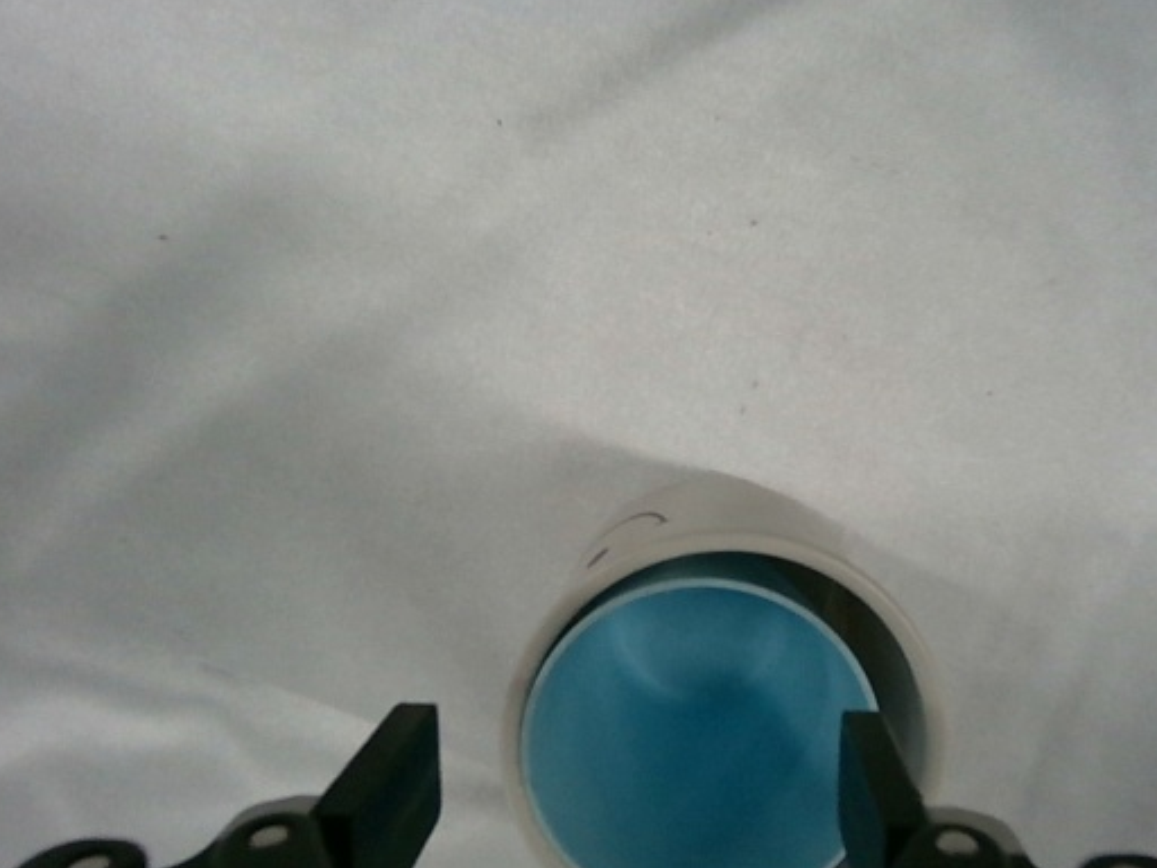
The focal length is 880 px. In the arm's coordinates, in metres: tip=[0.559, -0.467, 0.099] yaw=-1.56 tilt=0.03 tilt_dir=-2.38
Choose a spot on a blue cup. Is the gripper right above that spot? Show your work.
Blue cup: at (694, 695)
Where the gripper would land: (651, 620)
Error right in the picture ≈ 0.012 m
Error up in the picture ≈ -0.021 m
Picture right, in the arm's axes = (cos(yaw), sin(yaw)) = (cos(-1.56), sin(-1.56)) = (0.011, -1.000)
Picture up, in the arm's axes = (-sin(yaw), cos(yaw)) = (1.000, 0.011)
Move = error right * picture right + error up * picture up = 0.012 * (0.011, -1.000) + (-0.021) * (1.000, 0.011) = (-0.021, -0.012) m
Goal = tip + move = (0.559, -0.467) + (-0.021, -0.012) = (0.538, -0.479) m
Distance to move = sqrt((-0.021)^2 + (-0.012)^2) = 0.024 m
Lined up (within 0.02 m)? 0.024 >= 0.02, so no
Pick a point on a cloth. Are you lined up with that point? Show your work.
Cloth: at (412, 220)
Where the gripper would land: (651, 620)
Error right in the picture ≈ -0.066 m
Error up in the picture ≈ 0.115 m
Picture right, in the arm's axes = (cos(yaw), sin(yaw)) = (cos(-1.56), sin(-1.56)) = (0.011, -1.000)
Picture up, in the arm's axes = (-sin(yaw), cos(yaw)) = (1.000, 0.011)
Move = error right * picture right + error up * picture up = -0.066 * (0.011, -1.000) + 0.115 * (1.000, 0.011) = (0.114, 0.067) m
Goal = tip + move = (0.559, -0.467) + (0.114, 0.067) = (0.673, -0.400) m
Distance to move = sqrt(0.114^2 + 0.067^2) = 0.132 m
Lined up (within 0.02 m)? 0.132 >= 0.02, so no
